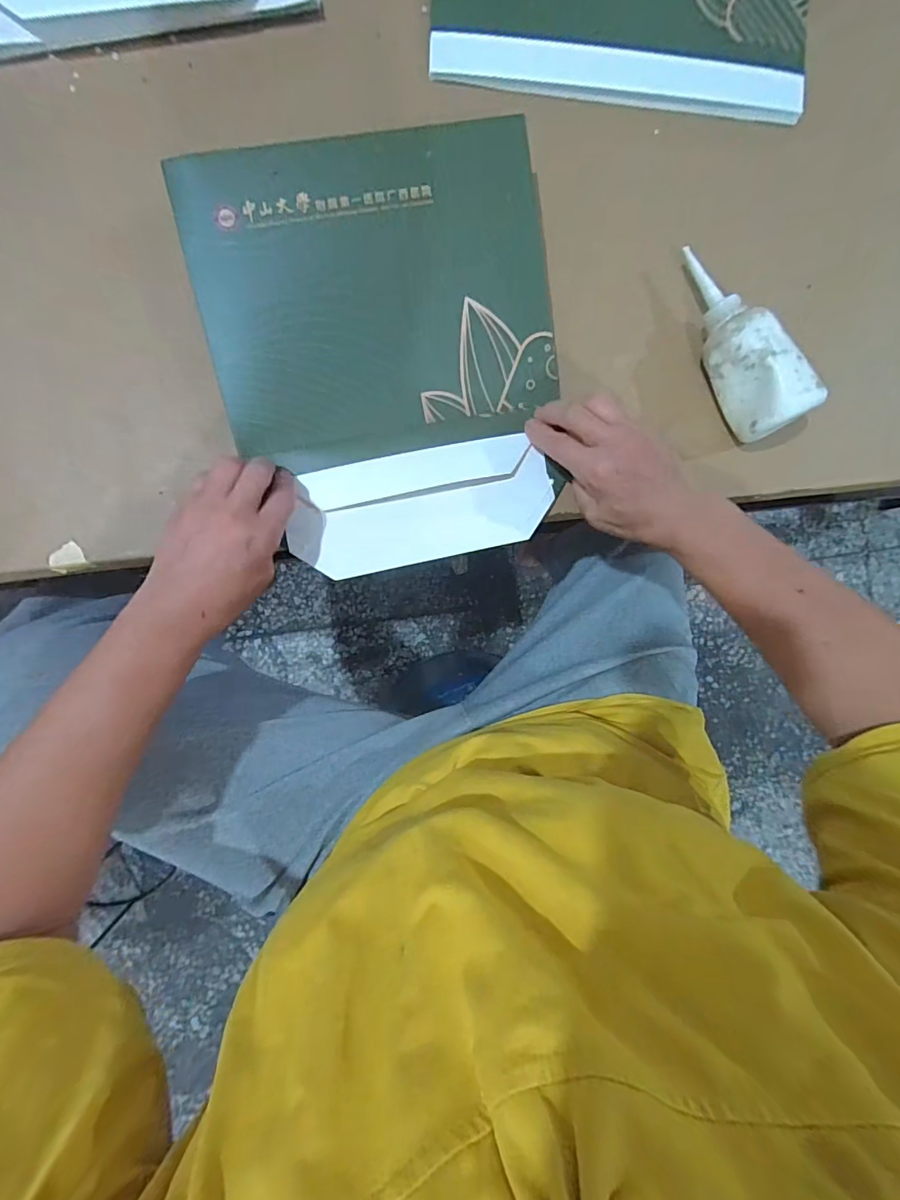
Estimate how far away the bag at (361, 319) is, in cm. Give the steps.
Edge pixels: (334, 137), (406, 567)
Actual span ≈ 34.1 cm
Apparent span = sqrt((406 - 334)^2 + (567 - 137)^2) = 436 px
Focal length ≈ 500 px
Depth = focal length * actual span / apparent span = 500 * 34.1 / 436 = 39.1 cm
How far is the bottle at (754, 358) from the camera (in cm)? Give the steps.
Edge pixels: (681, 249), (791, 425)
Actual span ≈ 16.9 cm
Apparent span = sqrt((791 - 681)^2 + (425 - 249)^2) = 208 px
Depth = focal length * actual span / apparent span = 500 * 16.9 / 208 = 40.6 cm
